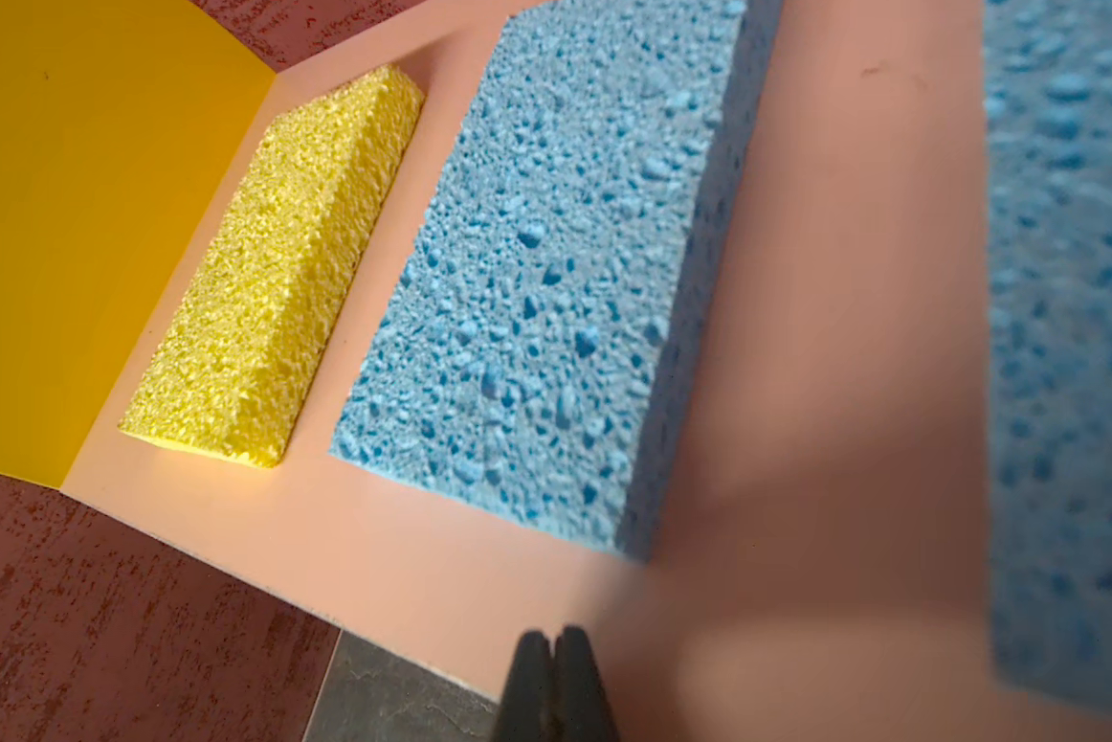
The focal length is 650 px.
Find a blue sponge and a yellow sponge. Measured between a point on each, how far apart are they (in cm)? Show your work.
Blue sponge: pixel (518, 402), depth: about 11.4 cm
Yellow sponge: pixel (224, 386), depth: about 17.7 cm
Gap in the image plane: about 8.3 cm
Depth gap = 17.7 - 11.4 = 6.3 cm
Total distance = sqrt(gap in the image plane^2 + depth gap^2) = sqrt(8.3^2 + 6.3^2) = 10.4 cm
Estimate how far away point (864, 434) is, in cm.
9.0
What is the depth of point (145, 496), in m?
0.21
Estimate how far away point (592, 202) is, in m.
0.12
